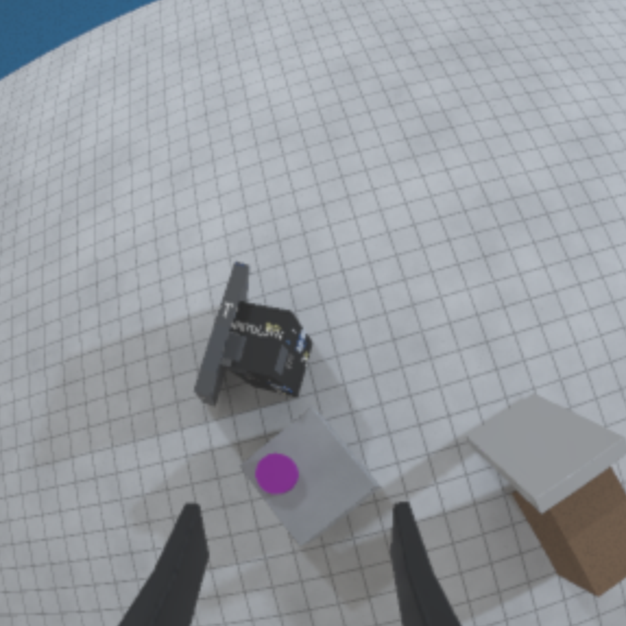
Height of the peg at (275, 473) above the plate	9 millimetres
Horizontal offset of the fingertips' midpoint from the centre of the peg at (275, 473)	56 millimetres
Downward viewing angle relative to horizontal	67 degrees
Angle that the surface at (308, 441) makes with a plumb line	90 degrees
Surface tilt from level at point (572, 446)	63 degrees
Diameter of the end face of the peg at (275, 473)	26 millimetres
